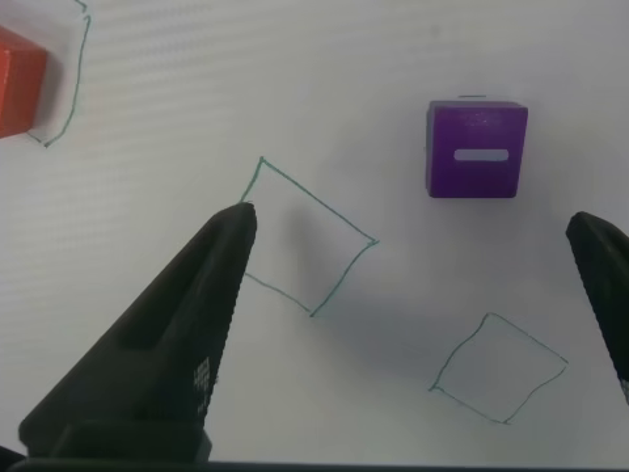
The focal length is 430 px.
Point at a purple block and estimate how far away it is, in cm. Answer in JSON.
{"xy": [476, 129], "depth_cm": 13.3}
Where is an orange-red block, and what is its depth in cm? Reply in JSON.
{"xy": [4, 59], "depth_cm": 12.3}
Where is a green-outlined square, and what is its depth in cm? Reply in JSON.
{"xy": [312, 310], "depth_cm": 17.9}
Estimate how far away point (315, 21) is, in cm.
13.3
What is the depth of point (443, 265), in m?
0.172
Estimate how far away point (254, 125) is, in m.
0.147
